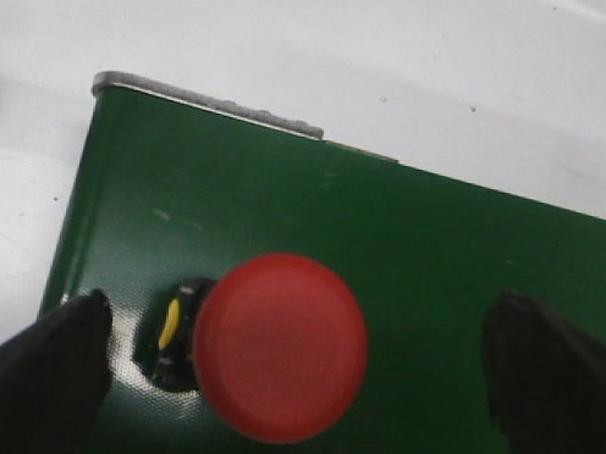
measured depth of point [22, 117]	25.2 cm
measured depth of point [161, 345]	18.7 cm
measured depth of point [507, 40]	34.5 cm
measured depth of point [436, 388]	21.7 cm
